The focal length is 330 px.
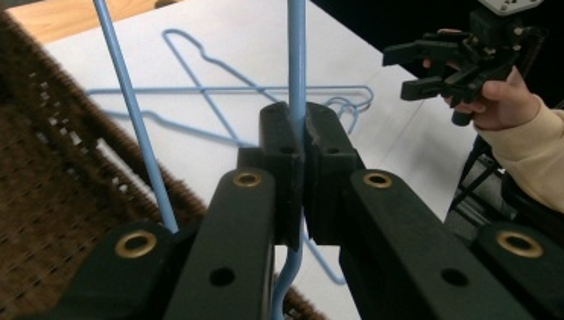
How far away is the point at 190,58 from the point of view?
17.36 inches

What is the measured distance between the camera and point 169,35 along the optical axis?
17.79 inches

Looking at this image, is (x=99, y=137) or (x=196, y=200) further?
(x=99, y=137)

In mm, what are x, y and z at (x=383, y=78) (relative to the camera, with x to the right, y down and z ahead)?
(177, -142, 580)

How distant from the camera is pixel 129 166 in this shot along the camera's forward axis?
0.226 metres

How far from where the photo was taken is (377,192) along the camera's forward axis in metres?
0.076

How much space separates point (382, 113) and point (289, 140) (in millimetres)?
460

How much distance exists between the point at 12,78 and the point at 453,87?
16.79 inches

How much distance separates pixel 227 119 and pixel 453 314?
1.227 feet

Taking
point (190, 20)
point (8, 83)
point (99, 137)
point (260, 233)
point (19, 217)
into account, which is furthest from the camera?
point (190, 20)

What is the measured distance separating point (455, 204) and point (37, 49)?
4.499 ft

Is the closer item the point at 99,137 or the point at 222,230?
the point at 222,230

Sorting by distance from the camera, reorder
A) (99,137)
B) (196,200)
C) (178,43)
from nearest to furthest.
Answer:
(196,200), (99,137), (178,43)

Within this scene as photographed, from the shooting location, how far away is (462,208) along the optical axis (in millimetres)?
1377

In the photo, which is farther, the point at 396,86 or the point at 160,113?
the point at 396,86

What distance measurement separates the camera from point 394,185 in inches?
3.12

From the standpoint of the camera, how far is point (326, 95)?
0.499 meters

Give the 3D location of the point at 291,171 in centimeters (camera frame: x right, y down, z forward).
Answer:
(0.2, 0.3, 8.8)

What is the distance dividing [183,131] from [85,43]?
169 mm

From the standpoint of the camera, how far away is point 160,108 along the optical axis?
37.7 centimetres

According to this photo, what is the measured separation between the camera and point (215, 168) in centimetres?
35.7

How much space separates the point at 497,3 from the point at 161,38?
0.405 m

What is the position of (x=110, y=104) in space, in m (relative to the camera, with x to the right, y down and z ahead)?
(-0.189, -0.061, 0.356)
